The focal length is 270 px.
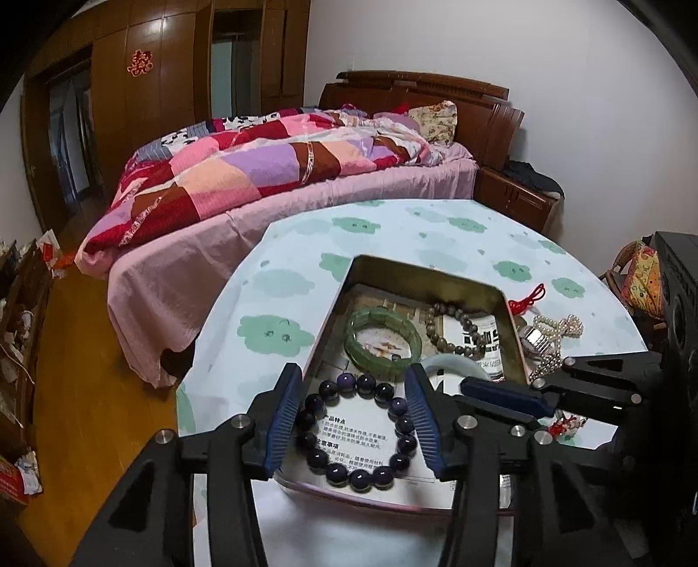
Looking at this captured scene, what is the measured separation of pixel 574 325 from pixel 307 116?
4.611 ft

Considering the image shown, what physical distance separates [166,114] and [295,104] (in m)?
1.650

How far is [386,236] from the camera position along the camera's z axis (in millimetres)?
355

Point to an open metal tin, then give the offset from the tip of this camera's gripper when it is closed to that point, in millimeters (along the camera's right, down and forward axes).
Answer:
(418, 272), offset (62, -61, 113)

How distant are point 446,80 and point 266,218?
1.798 metres

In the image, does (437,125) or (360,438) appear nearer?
(360,438)

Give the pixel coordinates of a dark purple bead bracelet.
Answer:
(336,473)

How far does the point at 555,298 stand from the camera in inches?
11.61

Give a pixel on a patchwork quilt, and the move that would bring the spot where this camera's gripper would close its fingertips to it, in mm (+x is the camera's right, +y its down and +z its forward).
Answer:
(262, 175), offset (-282, -431, 619)

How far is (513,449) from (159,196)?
89.4cm

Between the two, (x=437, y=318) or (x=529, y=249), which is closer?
(x=437, y=318)

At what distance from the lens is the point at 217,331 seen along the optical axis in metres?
0.234

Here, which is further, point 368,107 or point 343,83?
point 343,83

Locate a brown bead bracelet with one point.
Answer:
[458, 327]

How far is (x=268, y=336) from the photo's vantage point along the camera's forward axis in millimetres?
214

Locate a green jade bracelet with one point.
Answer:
(382, 338)

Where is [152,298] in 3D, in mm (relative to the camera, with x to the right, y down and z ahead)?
(-551, -5, 594)

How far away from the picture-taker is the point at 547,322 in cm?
26.2

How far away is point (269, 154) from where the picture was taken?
2.557 feet

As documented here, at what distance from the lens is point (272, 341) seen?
0.210 metres

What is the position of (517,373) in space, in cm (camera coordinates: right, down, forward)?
(12.4, 5.4, 16.9)

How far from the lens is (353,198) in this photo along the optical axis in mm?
941
